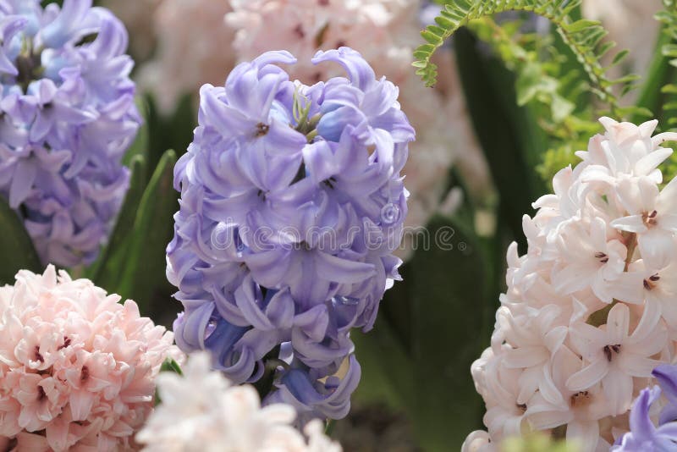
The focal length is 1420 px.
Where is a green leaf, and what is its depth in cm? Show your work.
Position in the image: (151, 237)
Endpoints: (139, 305), (169, 151)
Apparent span = √((169 − 139)² + (305 − 151)²) = 157 px
Actual span ≈ 6.3 cm
Distance = focal length × actual span ÷ apparent span = 1420 × 6.3 ÷ 157 = 57.0 cm
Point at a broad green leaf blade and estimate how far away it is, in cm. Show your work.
Position in the image: (501, 130)
Endpoints: (469, 32), (523, 240)
Apparent span = √((523 − 469)² + (240 − 32)²) = 215 px
Actual span ≈ 10.6 cm
Distance = focal length × actual span ÷ apparent span = 1420 × 10.6 ÷ 215 = 70.0 cm
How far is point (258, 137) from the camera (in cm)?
42.4
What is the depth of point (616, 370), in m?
0.435
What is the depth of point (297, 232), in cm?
42.1
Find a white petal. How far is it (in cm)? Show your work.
Position in the image: (588, 376)
Endpoints: (567, 388), (608, 363)
Apparent span = √((608 − 567)² + (388 − 363)²) = 48 px
Actual span ≈ 1.4 cm
Distance = focal length × actual span ÷ apparent span = 1420 × 1.4 ÷ 48 = 41.4 cm
